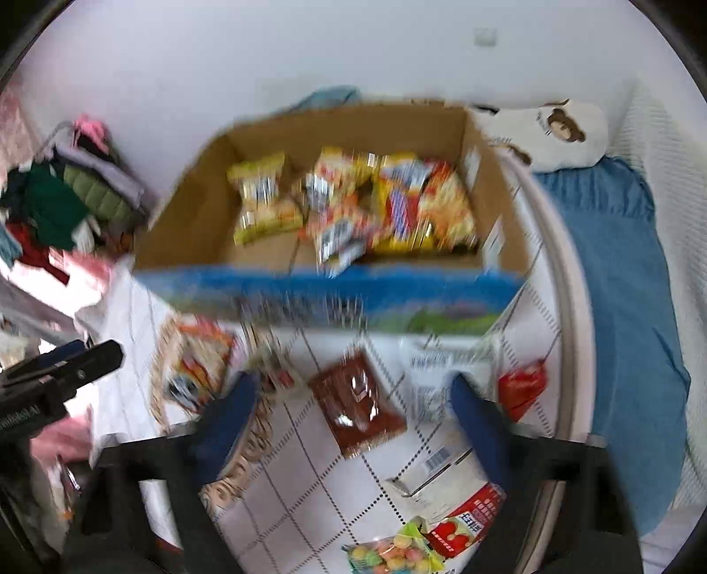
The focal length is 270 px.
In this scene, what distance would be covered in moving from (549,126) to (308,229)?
104.2 centimetres

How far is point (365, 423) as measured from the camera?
0.244m

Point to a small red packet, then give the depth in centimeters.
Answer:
[521,389], 20.7 centimeters

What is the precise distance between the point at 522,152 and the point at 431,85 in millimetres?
473

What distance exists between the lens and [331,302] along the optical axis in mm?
201

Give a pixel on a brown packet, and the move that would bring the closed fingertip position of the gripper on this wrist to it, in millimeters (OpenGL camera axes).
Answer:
[358, 406], offset (5, -68, -123)

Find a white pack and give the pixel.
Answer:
(428, 380)

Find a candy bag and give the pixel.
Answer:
(393, 552)

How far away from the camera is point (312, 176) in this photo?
32.3 cm

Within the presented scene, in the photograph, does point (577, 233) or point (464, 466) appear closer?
point (464, 466)

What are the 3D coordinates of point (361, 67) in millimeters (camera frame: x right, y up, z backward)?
(39, 955, -824)

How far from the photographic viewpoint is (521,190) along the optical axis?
0.319 metres

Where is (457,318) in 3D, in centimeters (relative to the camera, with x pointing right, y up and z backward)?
(8.4, -1.5, -20.6)

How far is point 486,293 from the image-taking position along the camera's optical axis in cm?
16.0

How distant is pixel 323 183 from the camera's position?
0.322 metres

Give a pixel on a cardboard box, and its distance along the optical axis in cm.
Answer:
(331, 292), 18.2 cm

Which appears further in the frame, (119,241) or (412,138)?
(119,241)

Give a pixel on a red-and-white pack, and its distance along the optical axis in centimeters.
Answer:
[462, 511], 19.4 centimeters

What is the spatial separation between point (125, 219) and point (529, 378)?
7.863ft

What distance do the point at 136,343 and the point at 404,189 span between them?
1.556ft

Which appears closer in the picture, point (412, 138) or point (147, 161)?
point (412, 138)

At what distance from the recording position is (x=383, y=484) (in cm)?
22.1

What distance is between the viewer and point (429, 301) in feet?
0.599
